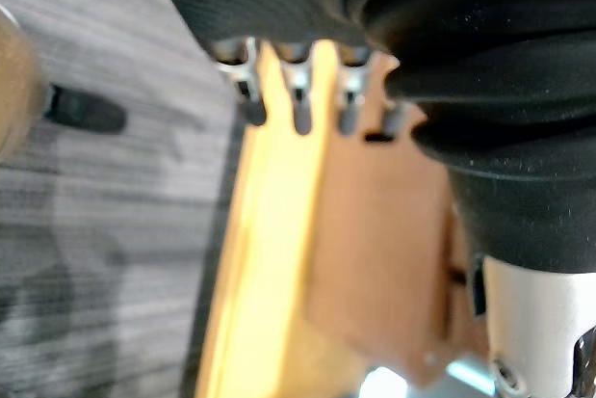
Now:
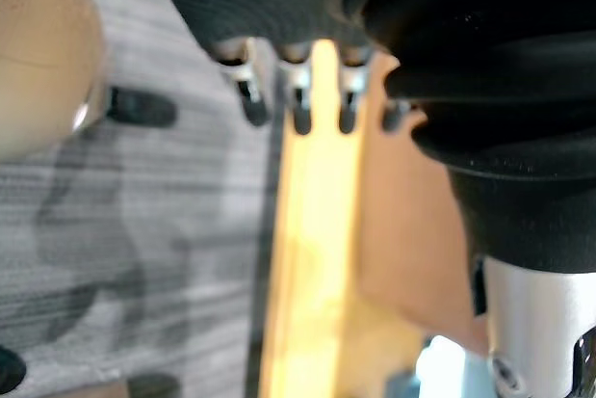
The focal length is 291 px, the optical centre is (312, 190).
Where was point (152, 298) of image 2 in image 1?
[79, 314]
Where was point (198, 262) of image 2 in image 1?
[135, 278]
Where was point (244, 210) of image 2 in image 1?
[192, 225]
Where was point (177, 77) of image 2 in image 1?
[131, 82]
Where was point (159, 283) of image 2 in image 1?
[88, 299]
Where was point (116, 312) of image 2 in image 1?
[36, 330]
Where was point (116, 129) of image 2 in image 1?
[55, 131]
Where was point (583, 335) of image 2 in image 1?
on the gripper
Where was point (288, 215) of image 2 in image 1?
[236, 234]
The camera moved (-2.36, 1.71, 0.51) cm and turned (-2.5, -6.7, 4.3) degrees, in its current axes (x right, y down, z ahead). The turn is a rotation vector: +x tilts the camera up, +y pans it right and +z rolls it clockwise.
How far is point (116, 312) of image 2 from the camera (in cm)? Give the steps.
Same point in image 1: (36, 330)
Lens distortion: small
Without the rotation = (36, 330) rotated by (2.5, 6.7, -4.3) degrees = (108, 320)
Disparity in x = 108 - 116 = -8 px, too small to triangulate
Estimated depth ≈ 52.7 cm
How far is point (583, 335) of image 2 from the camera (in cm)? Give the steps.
Same point in image 1: it moves with the camera, so can't triangulate
Estimated depth ≈ 6.9 cm
